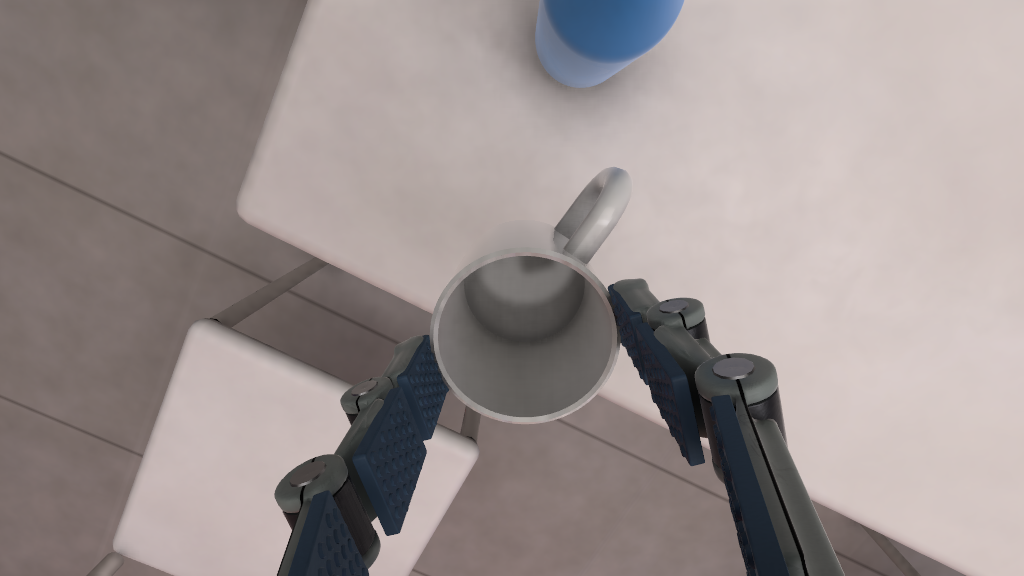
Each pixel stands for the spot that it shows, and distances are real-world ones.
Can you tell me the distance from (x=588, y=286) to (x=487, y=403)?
76 millimetres

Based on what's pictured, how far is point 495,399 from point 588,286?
7.1 centimetres

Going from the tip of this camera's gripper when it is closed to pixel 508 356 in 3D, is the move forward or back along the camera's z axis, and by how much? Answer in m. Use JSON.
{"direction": "forward", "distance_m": 0.072}

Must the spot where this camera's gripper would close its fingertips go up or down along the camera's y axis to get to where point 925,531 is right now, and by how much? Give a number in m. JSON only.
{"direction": "down", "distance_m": 0.182}

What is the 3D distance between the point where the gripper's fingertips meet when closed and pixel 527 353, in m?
0.077

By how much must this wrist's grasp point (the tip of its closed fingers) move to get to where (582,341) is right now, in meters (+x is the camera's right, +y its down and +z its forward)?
(0.027, -0.001, 0.056)

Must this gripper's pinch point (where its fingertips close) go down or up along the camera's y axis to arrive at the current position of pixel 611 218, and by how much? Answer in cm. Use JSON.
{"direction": "up", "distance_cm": 5.0}

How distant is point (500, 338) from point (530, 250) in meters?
0.093

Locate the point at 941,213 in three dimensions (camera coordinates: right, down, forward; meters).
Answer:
(0.299, -0.052, 0.348)

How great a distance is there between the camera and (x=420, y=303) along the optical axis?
0.376 metres

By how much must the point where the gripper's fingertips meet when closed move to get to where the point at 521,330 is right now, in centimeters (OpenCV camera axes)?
(0.0, -0.3, 8.8)

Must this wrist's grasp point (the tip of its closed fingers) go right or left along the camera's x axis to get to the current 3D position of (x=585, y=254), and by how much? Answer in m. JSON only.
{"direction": "right", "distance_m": 0.022}

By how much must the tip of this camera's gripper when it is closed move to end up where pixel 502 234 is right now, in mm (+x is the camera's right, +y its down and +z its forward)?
(-9, -47, 39)

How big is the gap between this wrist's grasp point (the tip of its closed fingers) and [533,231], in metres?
0.062

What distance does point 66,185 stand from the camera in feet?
3.584

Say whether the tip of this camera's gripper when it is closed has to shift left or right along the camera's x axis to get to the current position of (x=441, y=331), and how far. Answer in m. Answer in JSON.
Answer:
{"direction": "left", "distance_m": 0.032}

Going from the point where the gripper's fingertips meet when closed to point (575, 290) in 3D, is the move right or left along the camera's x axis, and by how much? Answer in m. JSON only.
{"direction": "right", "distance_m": 0.027}

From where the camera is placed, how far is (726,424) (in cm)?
9.1

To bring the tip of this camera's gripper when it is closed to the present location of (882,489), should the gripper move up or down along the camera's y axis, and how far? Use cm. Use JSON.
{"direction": "down", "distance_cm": 14.2}

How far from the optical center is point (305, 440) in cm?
71.1
